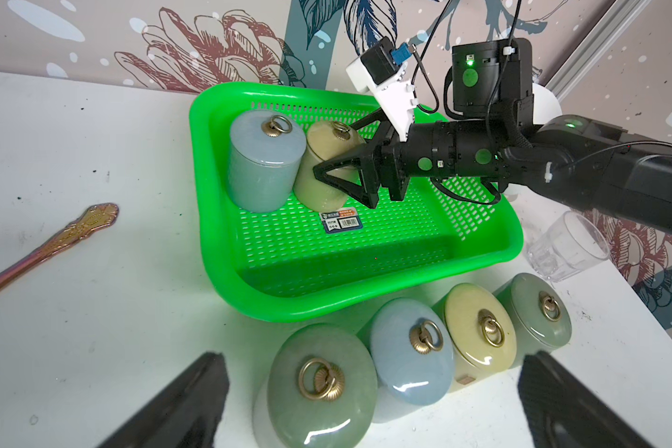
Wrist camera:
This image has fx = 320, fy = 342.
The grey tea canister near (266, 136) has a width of 7.3 centimetres.
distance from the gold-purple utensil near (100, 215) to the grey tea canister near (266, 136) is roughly 17.5 centimetres
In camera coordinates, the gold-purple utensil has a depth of 31.2 centimetres.
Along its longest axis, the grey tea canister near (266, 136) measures 11.1 centimetres.
